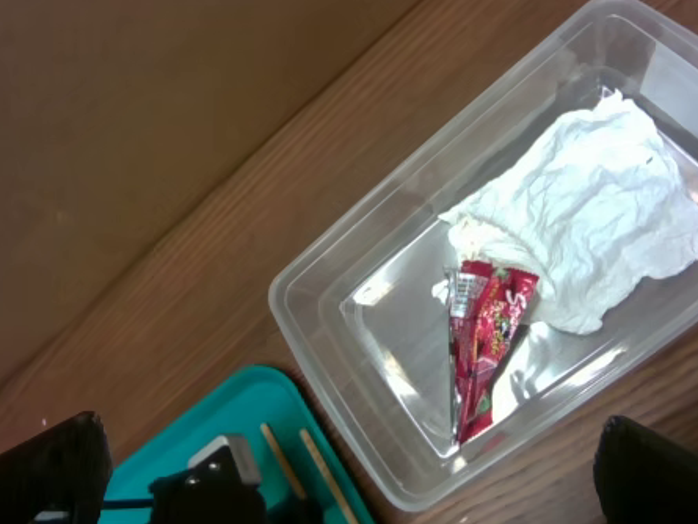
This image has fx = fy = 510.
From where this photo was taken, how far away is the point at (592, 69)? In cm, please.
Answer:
40.0 centimetres from the camera.
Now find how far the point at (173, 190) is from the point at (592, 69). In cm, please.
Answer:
The distance is about 40.3 centimetres.
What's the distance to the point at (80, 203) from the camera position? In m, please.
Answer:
Approximately 0.471 metres.
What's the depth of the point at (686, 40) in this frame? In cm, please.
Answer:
It's about 29.6 centimetres away.
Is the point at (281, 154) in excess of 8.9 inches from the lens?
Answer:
yes
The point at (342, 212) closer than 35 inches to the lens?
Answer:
yes
